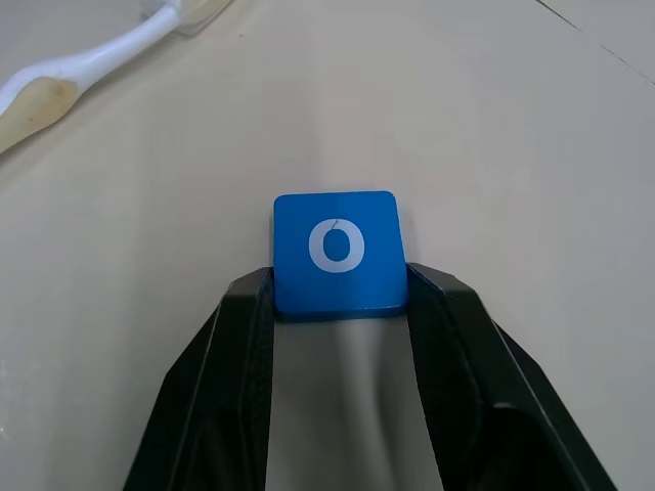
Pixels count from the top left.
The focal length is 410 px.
Give the depth of the small blue tile at (337, 251) relative to the camera. No need to be exact. Write numbers in words.
Ten centimetres
Point (305, 409) or point (382, 183): which one is farther away from the camera?
Point (382, 183)
Report the depth value at point (377, 157). No need to be exact. Write numbers in words.
Twelve centimetres
